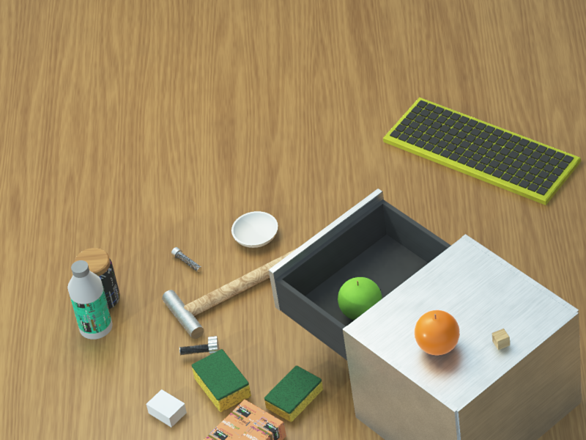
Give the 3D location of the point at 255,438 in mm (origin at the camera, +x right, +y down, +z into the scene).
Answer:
(-63, 366, 3626)

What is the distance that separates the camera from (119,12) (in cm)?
451.5

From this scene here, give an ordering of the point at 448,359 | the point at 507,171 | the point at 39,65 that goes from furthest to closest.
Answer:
the point at 39,65, the point at 507,171, the point at 448,359

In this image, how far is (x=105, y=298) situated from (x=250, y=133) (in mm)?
532

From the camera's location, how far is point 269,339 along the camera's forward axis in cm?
383.0

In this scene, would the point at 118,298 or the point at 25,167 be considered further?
the point at 25,167

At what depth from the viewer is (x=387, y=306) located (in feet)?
11.635

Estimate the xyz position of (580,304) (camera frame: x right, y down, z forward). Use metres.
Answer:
(0.505, 0.149, 3.803)

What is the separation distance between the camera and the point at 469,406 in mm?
3393

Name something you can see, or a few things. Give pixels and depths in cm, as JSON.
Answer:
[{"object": "cube", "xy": [500, 339], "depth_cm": 344.2}, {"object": "bottle", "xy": [88, 302], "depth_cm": 381.0}]

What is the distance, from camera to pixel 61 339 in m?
3.888

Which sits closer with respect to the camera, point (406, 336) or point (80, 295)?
point (406, 336)

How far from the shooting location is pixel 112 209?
4.106m

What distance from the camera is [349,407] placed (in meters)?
3.701

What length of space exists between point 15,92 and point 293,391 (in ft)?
3.387

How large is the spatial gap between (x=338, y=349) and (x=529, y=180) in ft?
1.980

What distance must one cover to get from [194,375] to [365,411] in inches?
12.92

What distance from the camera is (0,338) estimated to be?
3.907 metres
